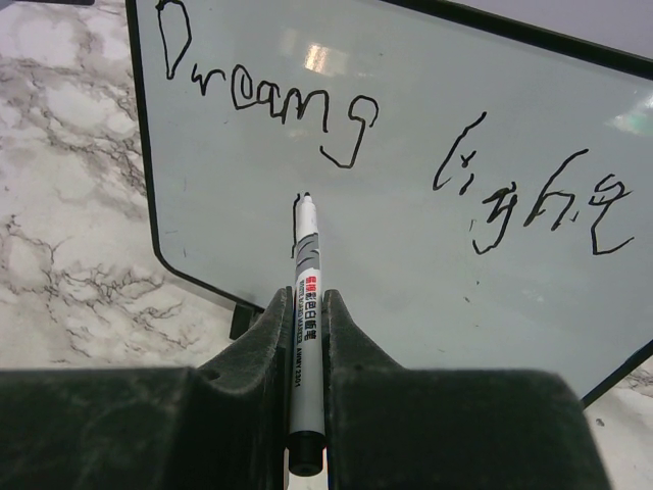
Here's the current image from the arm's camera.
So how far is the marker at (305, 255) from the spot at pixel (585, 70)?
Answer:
12.2 centimeters
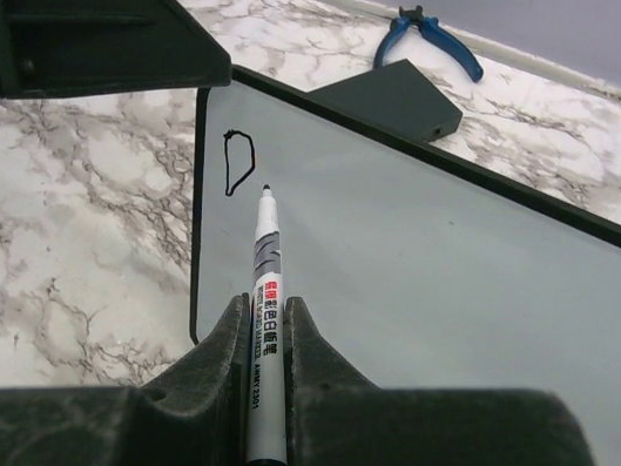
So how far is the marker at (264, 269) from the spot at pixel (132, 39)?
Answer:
9.4 centimeters
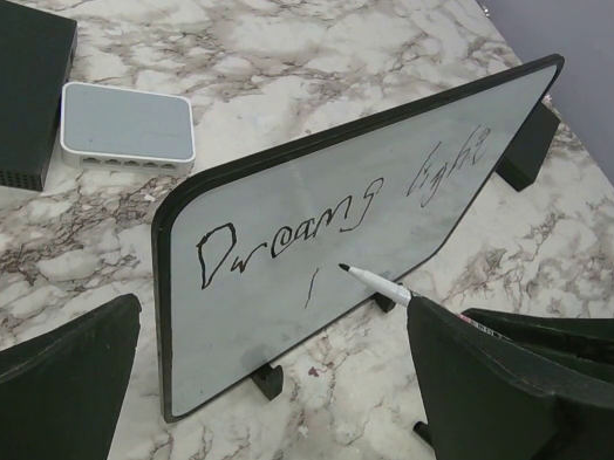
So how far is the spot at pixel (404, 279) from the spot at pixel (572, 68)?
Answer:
51.3 centimeters
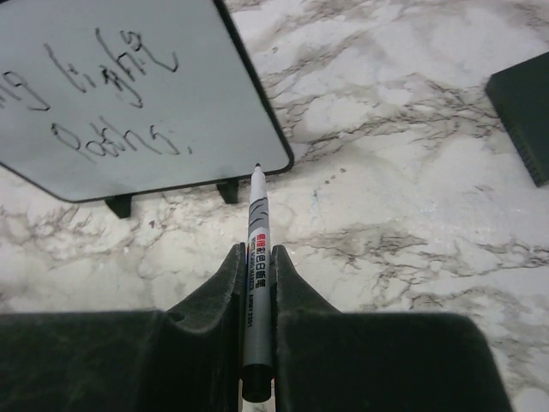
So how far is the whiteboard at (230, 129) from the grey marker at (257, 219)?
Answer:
14.3 centimeters
